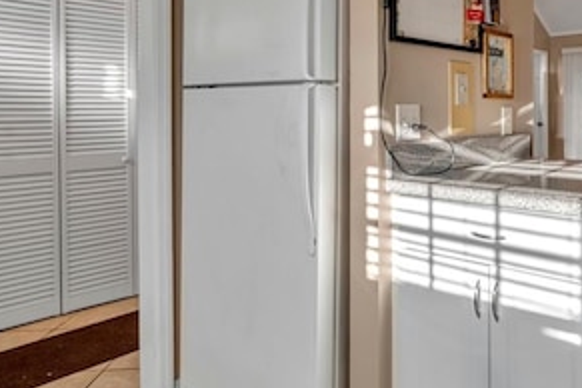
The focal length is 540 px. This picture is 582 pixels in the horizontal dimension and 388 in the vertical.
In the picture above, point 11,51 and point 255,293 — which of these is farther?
point 11,51

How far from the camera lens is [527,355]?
4.62ft

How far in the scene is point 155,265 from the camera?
245 centimetres

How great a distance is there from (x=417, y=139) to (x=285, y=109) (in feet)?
1.58

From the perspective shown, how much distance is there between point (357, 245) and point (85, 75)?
2350mm

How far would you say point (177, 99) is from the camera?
2387 millimetres

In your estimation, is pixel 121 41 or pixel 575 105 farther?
pixel 575 105

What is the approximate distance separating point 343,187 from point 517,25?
4.11 ft

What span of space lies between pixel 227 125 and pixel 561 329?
1.30m

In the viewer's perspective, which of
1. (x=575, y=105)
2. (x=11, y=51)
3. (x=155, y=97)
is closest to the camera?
(x=155, y=97)

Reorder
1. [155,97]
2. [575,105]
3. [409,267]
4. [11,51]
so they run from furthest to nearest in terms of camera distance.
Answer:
[575,105] → [11,51] → [155,97] → [409,267]

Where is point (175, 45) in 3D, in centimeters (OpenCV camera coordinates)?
(-47, -64, 233)

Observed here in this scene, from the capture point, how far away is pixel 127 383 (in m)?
2.78

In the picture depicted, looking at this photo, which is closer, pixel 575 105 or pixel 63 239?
pixel 63 239

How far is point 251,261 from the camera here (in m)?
2.00

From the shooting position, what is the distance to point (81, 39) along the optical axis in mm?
3424

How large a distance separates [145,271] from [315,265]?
97cm

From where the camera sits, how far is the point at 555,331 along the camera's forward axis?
4.38 ft

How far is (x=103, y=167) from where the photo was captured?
11.9 feet

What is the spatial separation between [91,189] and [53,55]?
821 millimetres

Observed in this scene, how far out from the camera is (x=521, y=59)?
2360 millimetres

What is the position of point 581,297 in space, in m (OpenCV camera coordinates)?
(0.72, 0.26, 1.27)

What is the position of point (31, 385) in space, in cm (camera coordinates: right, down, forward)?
(-110, 81, 284)
